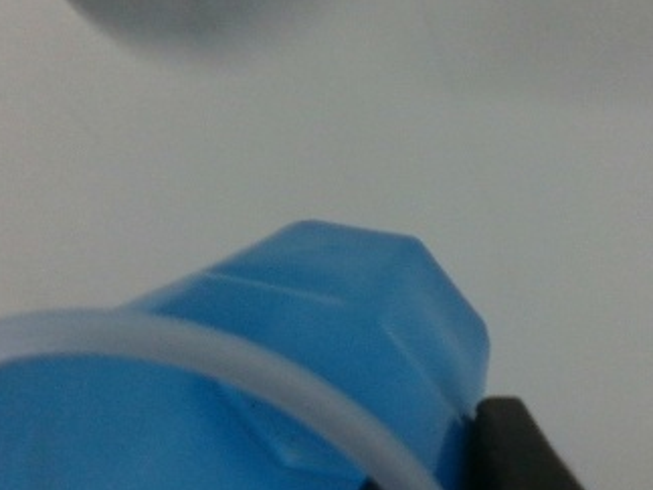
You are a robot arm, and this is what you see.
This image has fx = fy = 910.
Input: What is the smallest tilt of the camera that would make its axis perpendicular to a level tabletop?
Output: Around 18°
